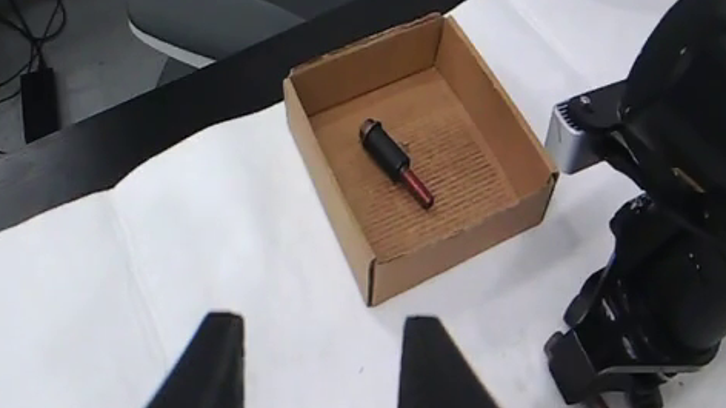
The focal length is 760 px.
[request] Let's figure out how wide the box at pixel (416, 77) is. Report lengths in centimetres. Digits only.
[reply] 14.9
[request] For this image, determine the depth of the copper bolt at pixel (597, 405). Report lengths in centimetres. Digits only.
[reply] 43.5
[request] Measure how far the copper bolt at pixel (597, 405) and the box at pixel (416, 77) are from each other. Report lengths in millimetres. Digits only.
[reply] 278
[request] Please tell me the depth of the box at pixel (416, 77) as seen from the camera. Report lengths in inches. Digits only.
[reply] 23.9
